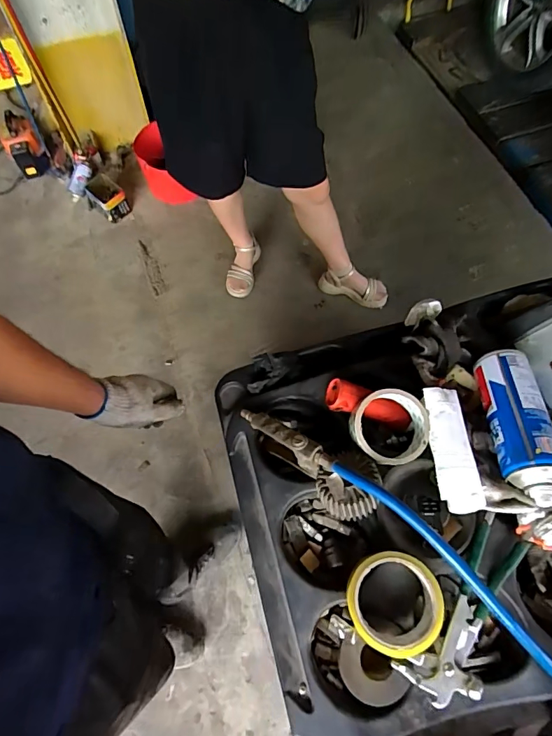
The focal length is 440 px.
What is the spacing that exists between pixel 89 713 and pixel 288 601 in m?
0.237

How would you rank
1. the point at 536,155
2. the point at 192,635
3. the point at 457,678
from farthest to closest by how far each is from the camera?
the point at 536,155 > the point at 192,635 > the point at 457,678

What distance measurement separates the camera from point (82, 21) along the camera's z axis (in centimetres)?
154.9

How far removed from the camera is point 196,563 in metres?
1.166

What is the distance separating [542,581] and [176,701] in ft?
3.283

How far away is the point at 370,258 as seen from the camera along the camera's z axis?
1752mm

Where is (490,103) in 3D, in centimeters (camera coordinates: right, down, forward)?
(98.1, -120.8, 202.0)

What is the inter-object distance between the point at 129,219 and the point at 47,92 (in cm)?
58.2

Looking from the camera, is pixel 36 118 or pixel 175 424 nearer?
pixel 175 424

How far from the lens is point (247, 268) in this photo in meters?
1.664

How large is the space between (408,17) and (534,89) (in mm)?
787

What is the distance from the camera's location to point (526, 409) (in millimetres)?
506

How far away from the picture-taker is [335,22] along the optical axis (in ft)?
6.842

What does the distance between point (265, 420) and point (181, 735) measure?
991 mm

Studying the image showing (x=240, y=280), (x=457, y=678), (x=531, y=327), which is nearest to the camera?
(x=457, y=678)

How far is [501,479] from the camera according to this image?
1.678ft

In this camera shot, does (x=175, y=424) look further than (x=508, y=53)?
No

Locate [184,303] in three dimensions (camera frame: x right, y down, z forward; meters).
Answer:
(-0.345, -0.241, 1.659)

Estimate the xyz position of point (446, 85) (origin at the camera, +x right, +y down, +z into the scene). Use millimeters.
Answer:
(894, -1489, 2323)

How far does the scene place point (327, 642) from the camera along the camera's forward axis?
0.512 metres

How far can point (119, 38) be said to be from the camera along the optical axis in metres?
1.508

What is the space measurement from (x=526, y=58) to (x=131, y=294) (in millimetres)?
2010
